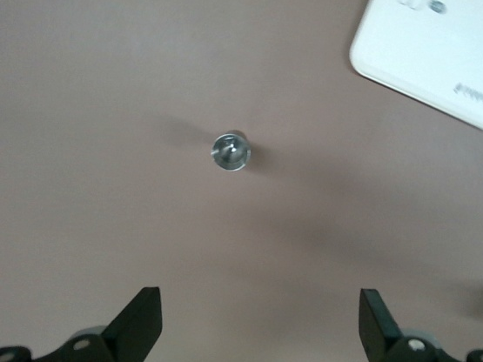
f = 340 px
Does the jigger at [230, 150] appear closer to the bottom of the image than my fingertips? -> No
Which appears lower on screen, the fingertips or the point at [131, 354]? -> The point at [131, 354]
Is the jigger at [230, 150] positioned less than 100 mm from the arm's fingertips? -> No
